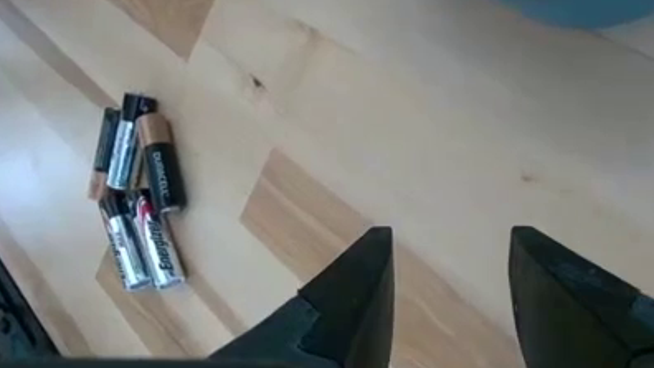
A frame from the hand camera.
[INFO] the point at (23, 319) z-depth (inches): 14.0
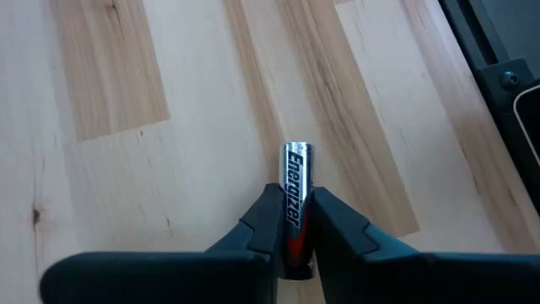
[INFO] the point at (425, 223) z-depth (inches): 3.9
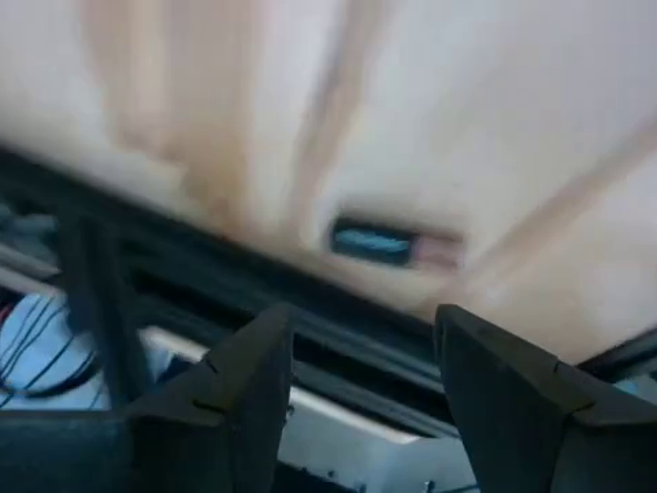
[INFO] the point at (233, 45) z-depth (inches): 5.3
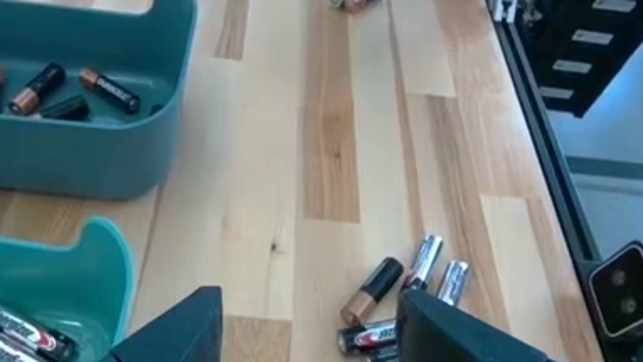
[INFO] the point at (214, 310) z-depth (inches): 3.6
